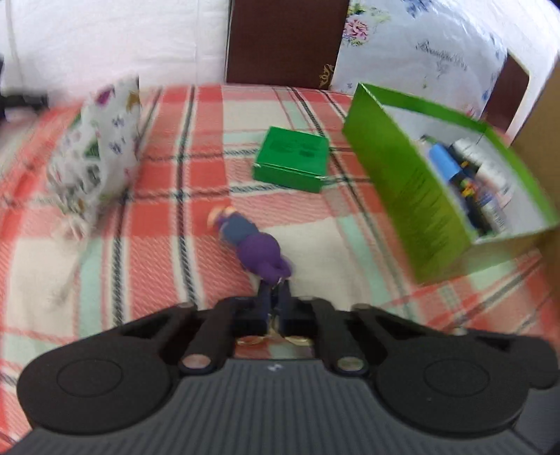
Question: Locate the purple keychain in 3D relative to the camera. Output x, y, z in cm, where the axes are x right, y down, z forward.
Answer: -0.9, 1.4, 14.8

